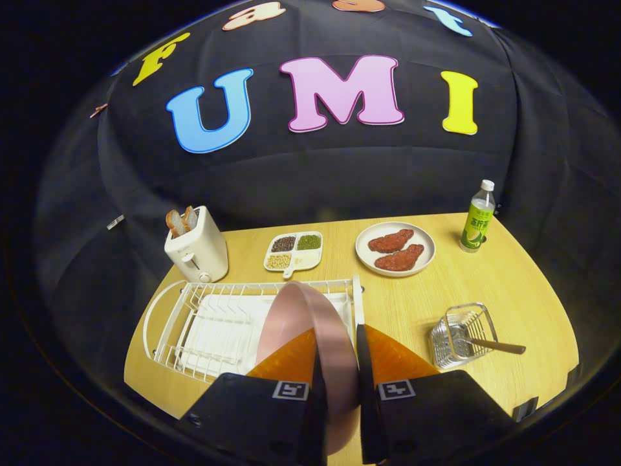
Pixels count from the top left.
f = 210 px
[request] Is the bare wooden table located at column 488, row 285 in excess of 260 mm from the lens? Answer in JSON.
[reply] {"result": true}
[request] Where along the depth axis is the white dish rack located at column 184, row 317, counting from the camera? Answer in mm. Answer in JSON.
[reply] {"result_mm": 432}
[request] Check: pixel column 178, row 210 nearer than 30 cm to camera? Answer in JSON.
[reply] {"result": false}
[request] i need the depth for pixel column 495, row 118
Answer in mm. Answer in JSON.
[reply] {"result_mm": 437}
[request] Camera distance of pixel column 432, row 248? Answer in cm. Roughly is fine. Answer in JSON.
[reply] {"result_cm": 45}
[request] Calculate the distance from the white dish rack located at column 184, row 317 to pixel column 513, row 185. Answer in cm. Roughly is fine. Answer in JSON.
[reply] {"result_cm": 133}
